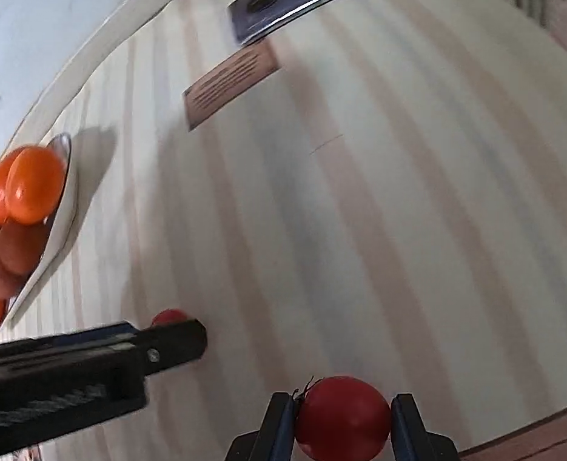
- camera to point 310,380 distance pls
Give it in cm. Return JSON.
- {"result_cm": 15.3}
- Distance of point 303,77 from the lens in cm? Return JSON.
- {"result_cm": 21.2}
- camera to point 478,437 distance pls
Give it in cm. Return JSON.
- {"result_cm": 11.1}
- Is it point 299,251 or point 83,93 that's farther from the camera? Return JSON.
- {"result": "point 83,93"}
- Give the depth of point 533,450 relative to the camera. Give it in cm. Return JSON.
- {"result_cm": 9.9}
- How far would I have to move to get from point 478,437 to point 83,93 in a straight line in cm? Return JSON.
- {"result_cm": 50.7}
